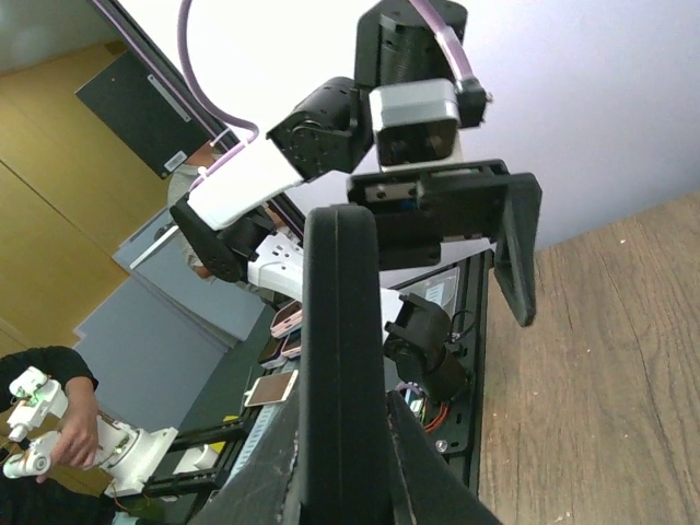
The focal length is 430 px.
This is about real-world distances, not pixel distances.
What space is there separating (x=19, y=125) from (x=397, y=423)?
12.881 feet

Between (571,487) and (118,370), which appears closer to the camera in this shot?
(571,487)

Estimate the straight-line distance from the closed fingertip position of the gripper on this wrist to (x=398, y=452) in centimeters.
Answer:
2.4

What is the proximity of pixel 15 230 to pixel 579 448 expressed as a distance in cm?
347.6

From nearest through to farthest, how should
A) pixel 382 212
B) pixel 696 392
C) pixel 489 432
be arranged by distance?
pixel 382 212, pixel 696 392, pixel 489 432

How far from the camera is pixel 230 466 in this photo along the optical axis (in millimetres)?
798

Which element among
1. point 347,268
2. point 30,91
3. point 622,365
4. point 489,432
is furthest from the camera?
point 30,91

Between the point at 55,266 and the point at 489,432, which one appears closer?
the point at 489,432

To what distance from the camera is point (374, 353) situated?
6.4 centimetres

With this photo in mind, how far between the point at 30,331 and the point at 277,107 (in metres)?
2.85

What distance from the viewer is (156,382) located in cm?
308.7

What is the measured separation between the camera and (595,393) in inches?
17.88

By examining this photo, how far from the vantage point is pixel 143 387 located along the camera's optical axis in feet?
9.90

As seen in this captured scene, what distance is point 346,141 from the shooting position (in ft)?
1.09

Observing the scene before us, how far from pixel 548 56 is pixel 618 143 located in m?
0.17

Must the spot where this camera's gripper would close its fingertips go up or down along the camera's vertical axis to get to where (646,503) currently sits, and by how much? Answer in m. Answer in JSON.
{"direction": "down", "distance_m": 0.168}

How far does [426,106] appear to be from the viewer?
0.671 ft

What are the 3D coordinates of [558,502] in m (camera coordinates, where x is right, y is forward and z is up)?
(0.199, 0.398, -0.227)

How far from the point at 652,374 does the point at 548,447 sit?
129 mm

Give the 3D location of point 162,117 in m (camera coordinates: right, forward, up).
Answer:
(-0.385, 0.880, 0.301)

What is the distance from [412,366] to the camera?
0.52 metres

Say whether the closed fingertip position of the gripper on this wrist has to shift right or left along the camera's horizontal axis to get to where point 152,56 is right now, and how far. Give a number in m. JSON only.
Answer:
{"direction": "left", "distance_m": 0.339}

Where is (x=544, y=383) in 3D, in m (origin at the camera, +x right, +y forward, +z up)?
(0.234, 0.505, -0.144)

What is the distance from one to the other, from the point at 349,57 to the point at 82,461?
0.89 m

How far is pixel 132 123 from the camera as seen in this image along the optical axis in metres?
0.87

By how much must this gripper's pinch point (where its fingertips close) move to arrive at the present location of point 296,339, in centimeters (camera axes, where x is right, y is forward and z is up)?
(-11.4, 84.8, -13.6)
